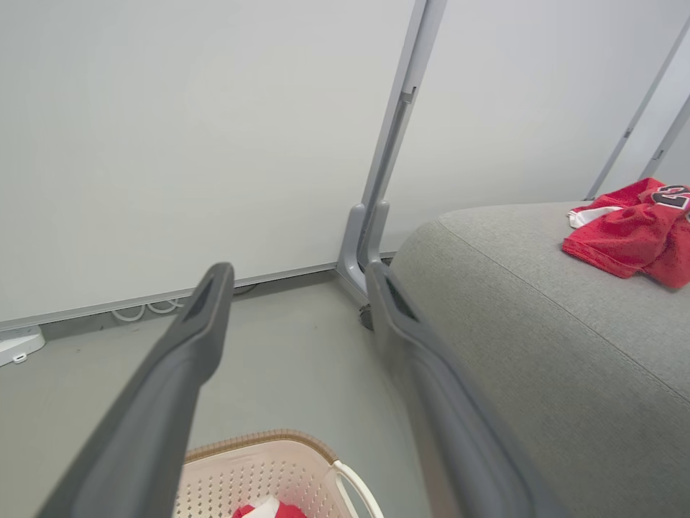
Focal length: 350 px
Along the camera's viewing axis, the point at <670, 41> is 45 inches out.
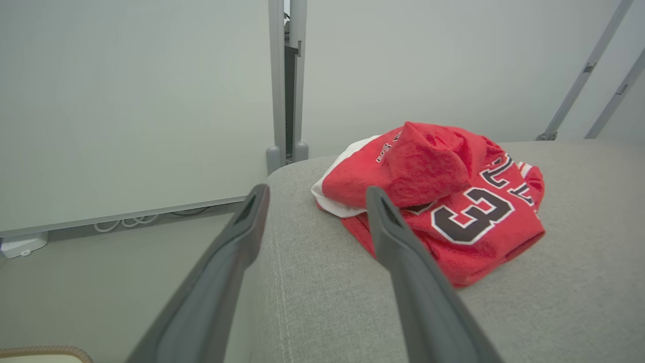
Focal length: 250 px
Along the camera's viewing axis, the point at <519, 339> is 8 inches out.
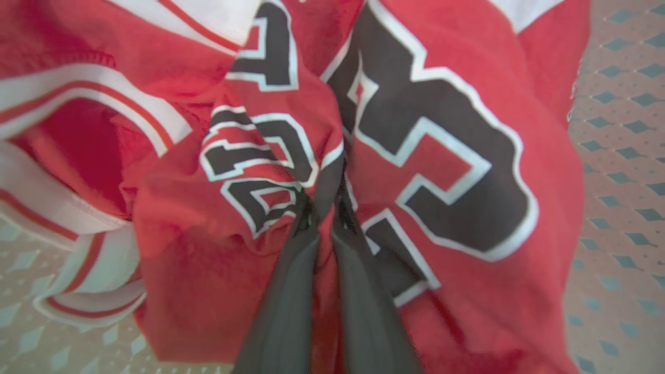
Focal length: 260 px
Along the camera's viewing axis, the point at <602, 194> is 4 inches out.
